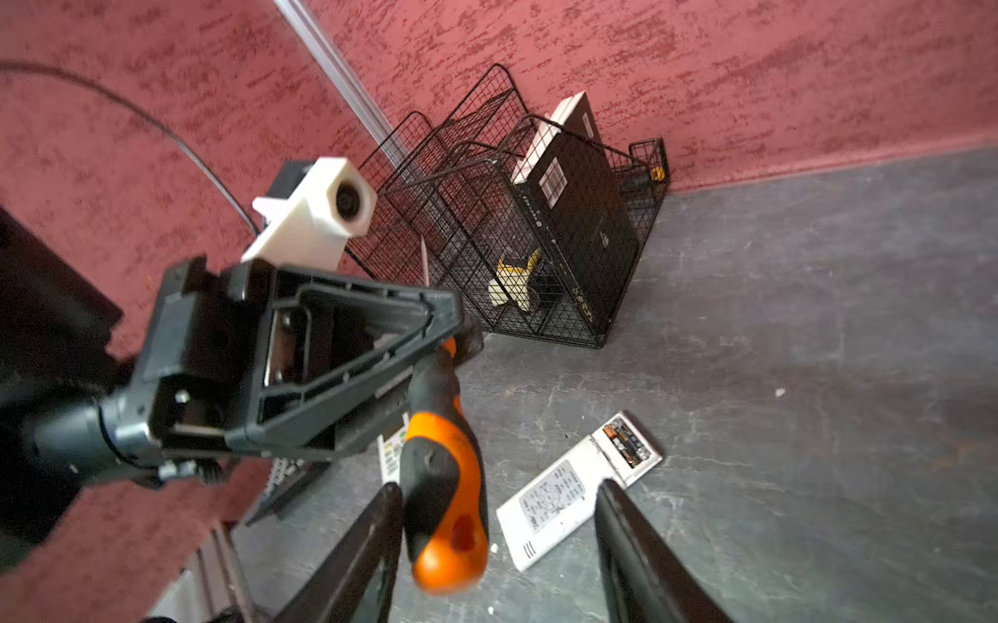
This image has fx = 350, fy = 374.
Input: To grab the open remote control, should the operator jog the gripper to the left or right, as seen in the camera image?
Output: right
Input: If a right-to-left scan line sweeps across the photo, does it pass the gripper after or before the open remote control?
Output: after
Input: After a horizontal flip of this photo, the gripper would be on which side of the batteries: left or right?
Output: right
